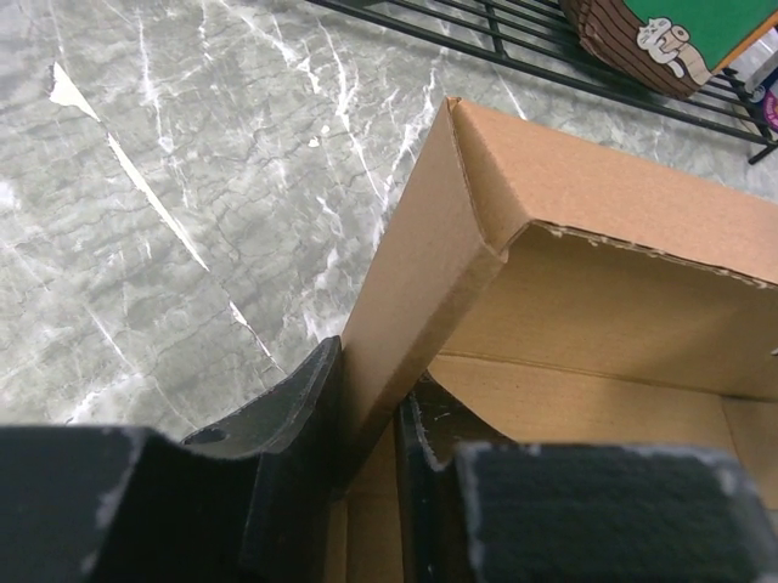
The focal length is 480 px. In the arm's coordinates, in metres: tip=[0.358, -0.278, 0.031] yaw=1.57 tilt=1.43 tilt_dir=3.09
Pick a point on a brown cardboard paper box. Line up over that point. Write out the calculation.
Brown cardboard paper box: at (581, 286)
Going straight down, the gripper lands at: (368, 351)
Error right in the image ≈ 0.062 m
Error up in the image ≈ 0.021 m
Image right, in the arm's axes = (cos(yaw), sin(yaw)) = (cos(1.57), sin(1.57)) = (0.001, 1.000)
Image up, in the arm's axes = (-sin(yaw), cos(yaw)) = (-1.000, 0.001)
Move = error right × image right + error up × image up = 0.062 × (0.001, 1.000) + 0.021 × (-1.000, 0.001) = (-0.021, 0.062) m
New position = tip + move = (0.358, -0.278) + (-0.021, 0.062) = (0.337, -0.216) m
Distance to move = √((-0.021)² + 0.062²) = 0.065 m
Lined up before moving (within 0.02 m)? 0.065 ≥ 0.02, so no
